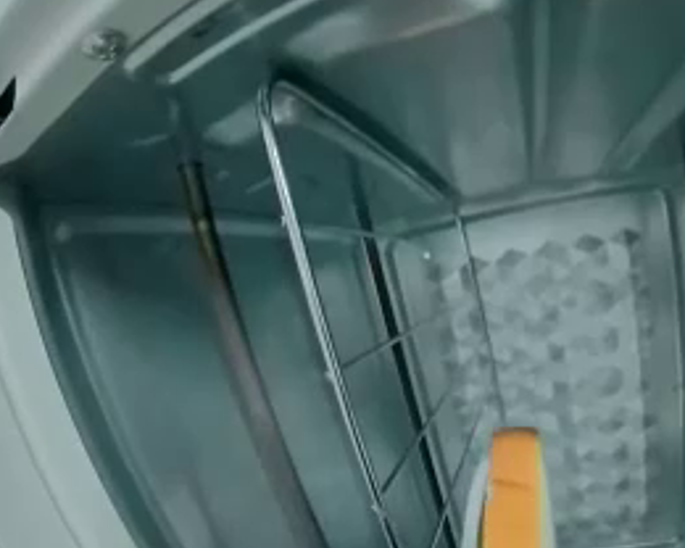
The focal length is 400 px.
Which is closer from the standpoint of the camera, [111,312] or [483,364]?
[111,312]

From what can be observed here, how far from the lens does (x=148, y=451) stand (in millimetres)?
102

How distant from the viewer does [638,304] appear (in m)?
0.214

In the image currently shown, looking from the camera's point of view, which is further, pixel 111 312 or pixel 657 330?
pixel 657 330

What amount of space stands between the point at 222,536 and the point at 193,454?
2.8 cm

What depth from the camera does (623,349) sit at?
0.721 ft

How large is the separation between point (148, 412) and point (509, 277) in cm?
22.5

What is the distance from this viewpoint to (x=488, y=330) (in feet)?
0.861

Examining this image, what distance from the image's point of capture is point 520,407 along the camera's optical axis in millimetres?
255

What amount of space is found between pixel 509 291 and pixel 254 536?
0.707 feet

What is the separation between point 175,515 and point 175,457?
1.7cm

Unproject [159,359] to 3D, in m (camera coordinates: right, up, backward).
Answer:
(-0.052, -0.021, -0.113)

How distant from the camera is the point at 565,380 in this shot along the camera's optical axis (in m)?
0.240

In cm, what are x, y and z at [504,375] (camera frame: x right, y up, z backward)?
(11.3, -6.7, -25.9)

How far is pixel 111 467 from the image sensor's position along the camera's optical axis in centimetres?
9.2

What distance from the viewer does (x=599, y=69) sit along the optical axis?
0.092 m
